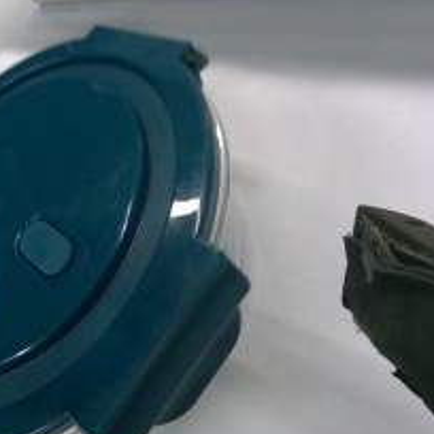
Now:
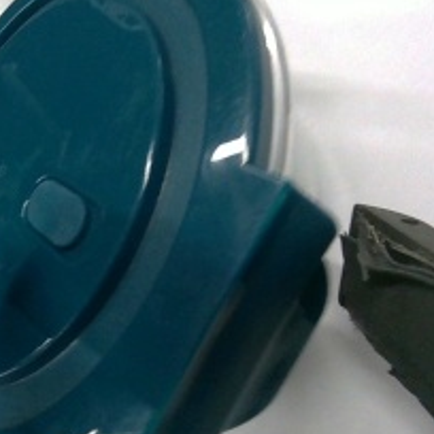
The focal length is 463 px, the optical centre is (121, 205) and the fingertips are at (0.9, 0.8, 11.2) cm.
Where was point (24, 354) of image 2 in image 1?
[6, 356]
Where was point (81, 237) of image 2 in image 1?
[66, 270]
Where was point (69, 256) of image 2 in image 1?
[54, 283]
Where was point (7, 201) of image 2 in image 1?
[2, 231]
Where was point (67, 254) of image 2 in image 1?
[52, 281]
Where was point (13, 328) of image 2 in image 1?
out of view
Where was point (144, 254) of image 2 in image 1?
[115, 289]
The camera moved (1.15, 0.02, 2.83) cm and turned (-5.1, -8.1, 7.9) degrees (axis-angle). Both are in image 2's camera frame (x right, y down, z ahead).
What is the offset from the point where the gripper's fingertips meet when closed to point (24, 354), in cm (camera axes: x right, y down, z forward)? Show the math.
In image 1: (6, 356)
Lens distortion: small
Without the rotation = (6, 356) rotated by (5.1, 8.1, -7.9) degrees = (93, 318)
Parallax in x = 93 - 24 = 69 px
Pixels from centre = 93 - 121 = -28 px
Depth = (focal length * move right - pixels from centre * move ahead) / parallax = (463 * 1.15 - (-28) * 2.83) / 69 = (532.45 - (-79.24)) / 69 = 611.69 / 69 = 8.9 cm
Right of the camera = (x - centre x) * depth / focal length = (24 - 121) * 8.9 / 463 = -1.9 cm
Down from the camera = (y - centre y) * depth / focal length = (354 - 205) * 8.9 / 463 = 2.9 cm
Offset = (right, down, depth) - fingertips = (-1.9, 2.9, 8.9) - (0.9, 0.8, 11.2) = (-2.8, 2.1, -2.3) cm
If I closed now, would that point be between the fingertips? maybe
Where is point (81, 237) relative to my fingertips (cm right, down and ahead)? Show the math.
In image 1: (66, 270)
Lens distortion: small
Without the rotation = (66, 270) rotated by (5.1, 8.1, -7.9) degrees = (138, 231)
Parallax in x = 138 - 81 = 57 px
Pixels from centre = 138 - 121 = 17 px
Depth = (focal length * move right - pixels from centre * move ahead) / parallax = (463 * 1.15 - 17 * 2.83) / 57 = (532.45 - 48.11) / 57 = 484.34 / 57 = 8.5 cm
Right of the camera = (x - centre x) * depth / focal length = (81 - 121) * 8.5 / 463 = -0.7 cm
Down from the camera = (y - centre y) * depth / focal length = (237 - 205) * 8.5 / 463 = 0.6 cm
Offset = (right, down, depth) - fingertips = (-0.7, 0.6, 8.5) - (0.9, 0.8, 11.2) = (-1.6, -0.2, -2.7) cm
If I closed now, would that point be between the fingertips? maybe
